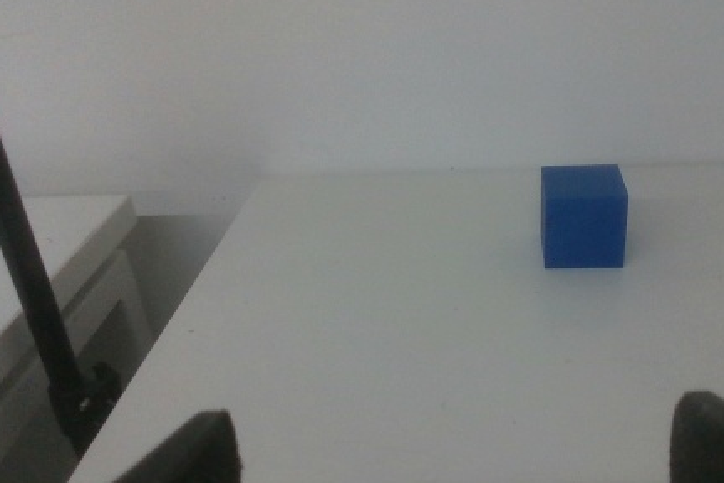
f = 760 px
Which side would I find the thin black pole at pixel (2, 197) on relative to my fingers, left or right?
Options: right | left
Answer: left
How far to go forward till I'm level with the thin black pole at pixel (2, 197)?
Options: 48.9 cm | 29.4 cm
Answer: 29.4 cm
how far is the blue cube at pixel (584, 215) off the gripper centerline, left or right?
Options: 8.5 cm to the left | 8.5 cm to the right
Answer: 8.5 cm to the right
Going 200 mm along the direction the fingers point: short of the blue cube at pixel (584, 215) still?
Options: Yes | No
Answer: Yes
